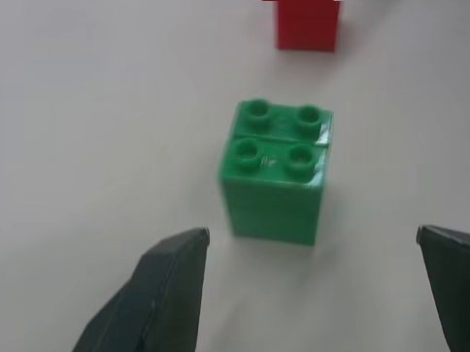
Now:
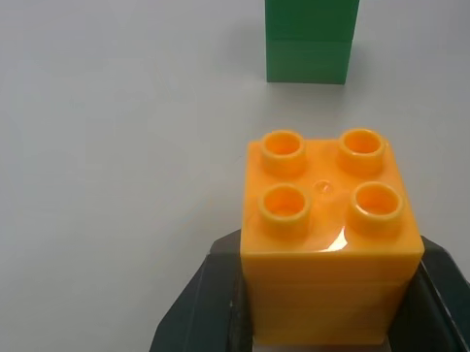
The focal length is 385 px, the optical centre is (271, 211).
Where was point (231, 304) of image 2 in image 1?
on the gripper
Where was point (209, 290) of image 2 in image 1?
on the gripper
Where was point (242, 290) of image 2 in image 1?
on the gripper
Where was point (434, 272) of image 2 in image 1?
on the gripper
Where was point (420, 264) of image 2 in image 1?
on the gripper
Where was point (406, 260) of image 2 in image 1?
moved
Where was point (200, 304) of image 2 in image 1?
on the gripper
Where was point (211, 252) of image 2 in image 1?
on the gripper
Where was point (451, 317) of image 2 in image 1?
on the gripper
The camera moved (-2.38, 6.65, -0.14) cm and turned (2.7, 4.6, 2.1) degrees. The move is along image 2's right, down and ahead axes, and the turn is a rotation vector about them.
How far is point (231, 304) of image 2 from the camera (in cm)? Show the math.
In image 1: it moves with the camera, so can't triangulate
Estimated depth ≈ 6.3 cm
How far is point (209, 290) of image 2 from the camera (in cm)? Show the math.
In image 1: it moves with the camera, so can't triangulate
Estimated depth ≈ 6.7 cm
